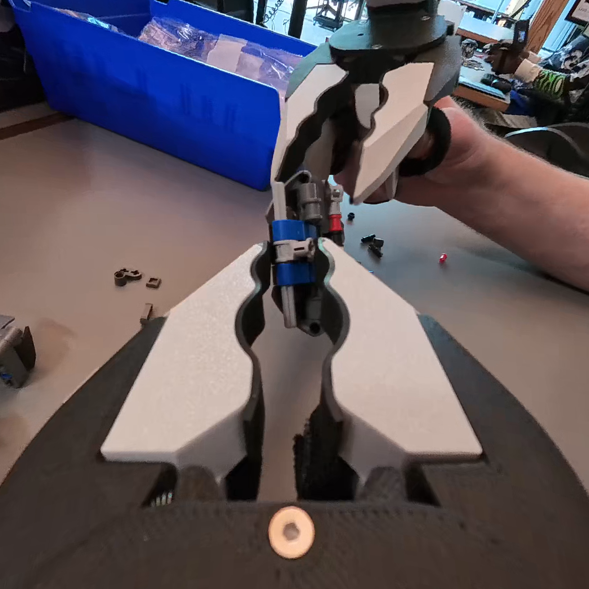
In terms of depth, which comes first from the camera: the spot at pixel x=587, y=268 or the spot at pixel x=528, y=462?
spot at pixel x=528, y=462
What is the distance between the camera and the spot at pixel x=444, y=509? I need it in cm.
5.7
What depth would a depth sensor at the camera report for the spot at pixel x=584, y=409? I need it in cm.
26.1
If you measured straight from the spot at pixel x=444, y=509 to the spot at pixel x=384, y=290 with a ruler, what would you get? I need it in cm.
5.8
Estimate the camera's range to the spot at pixel x=384, y=290. I need it in cm.
10.4
Which one's further back, the spot at pixel x=194, y=12 or the spot at pixel x=408, y=475?
spot at pixel x=194, y=12
Find the real distance, not the image one, between the spot at pixel x=194, y=12 and the spot at pixel x=528, y=462. I need it in cm.
58.8
Straight-line distance, the spot at pixel x=584, y=409 to the spot at pixel x=587, y=268? I need it in cm.
13.8
